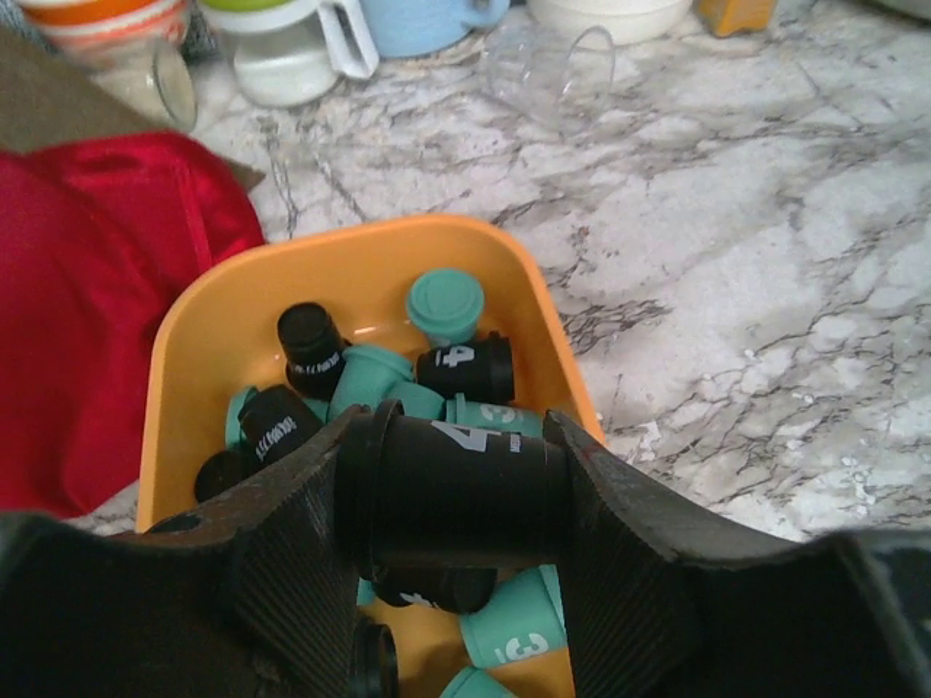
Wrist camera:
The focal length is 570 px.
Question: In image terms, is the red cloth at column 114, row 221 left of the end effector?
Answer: yes

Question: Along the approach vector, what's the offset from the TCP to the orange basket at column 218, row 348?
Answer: approximately 3.5 inches

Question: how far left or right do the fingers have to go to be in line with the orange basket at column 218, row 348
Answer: left: 4.3 inches

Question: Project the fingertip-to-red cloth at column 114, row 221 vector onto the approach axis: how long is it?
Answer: approximately 6.9 inches

